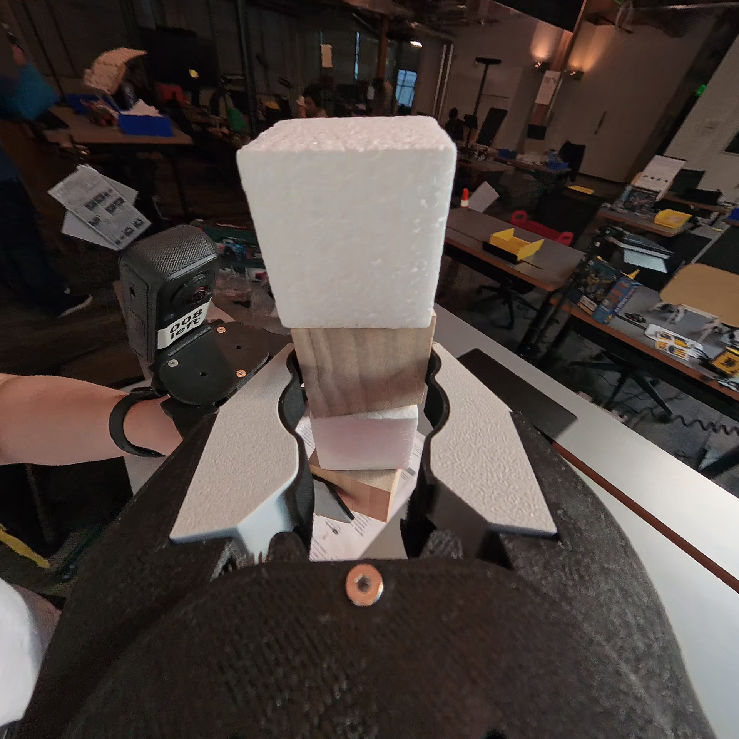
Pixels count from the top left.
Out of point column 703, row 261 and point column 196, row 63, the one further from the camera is point column 196, row 63.
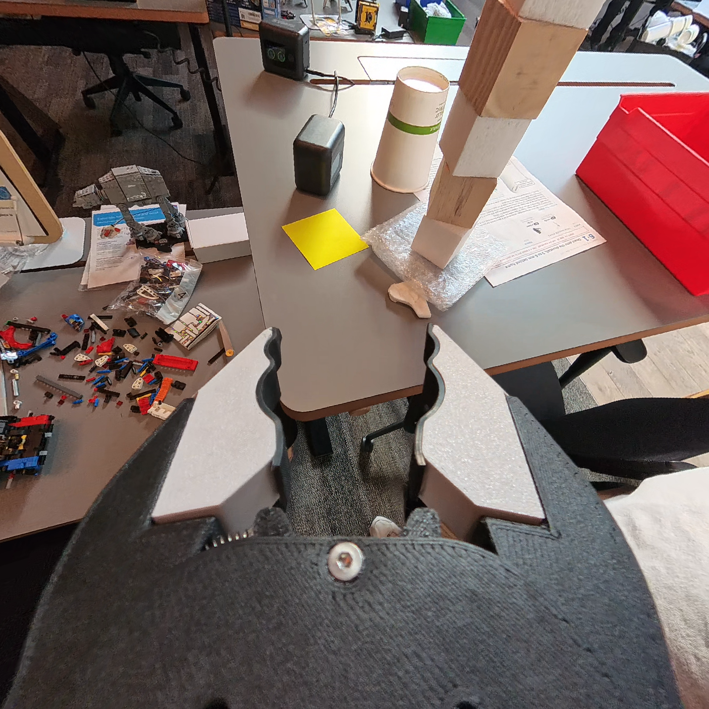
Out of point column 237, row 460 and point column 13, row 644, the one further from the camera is point column 13, row 644.
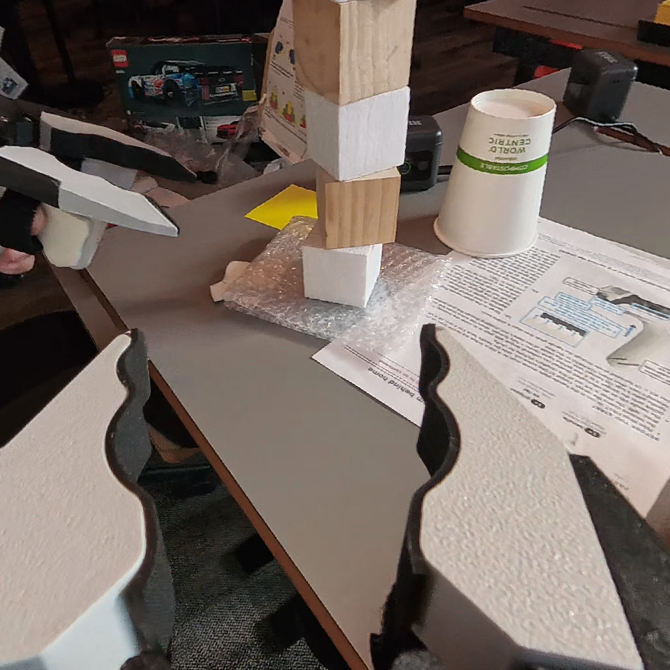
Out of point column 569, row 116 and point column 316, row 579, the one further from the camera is point column 569, row 116.
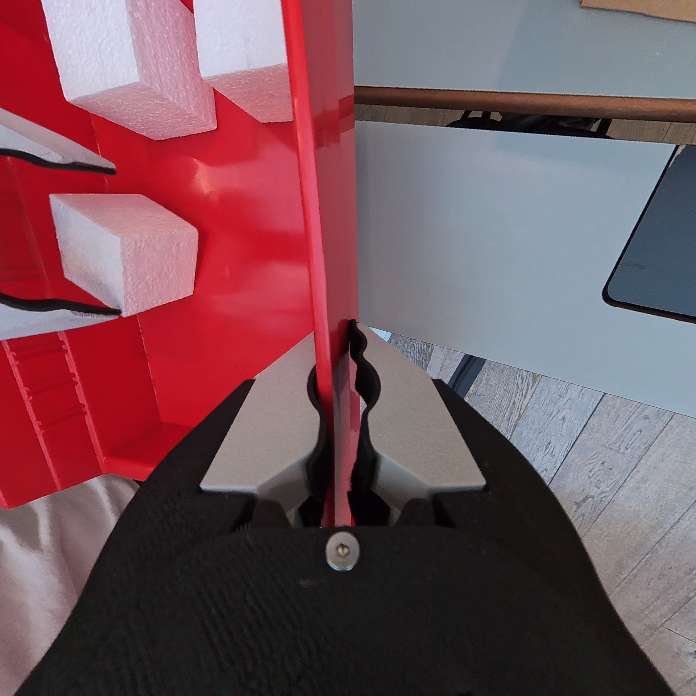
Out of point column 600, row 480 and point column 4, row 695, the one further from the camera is point column 600, row 480.
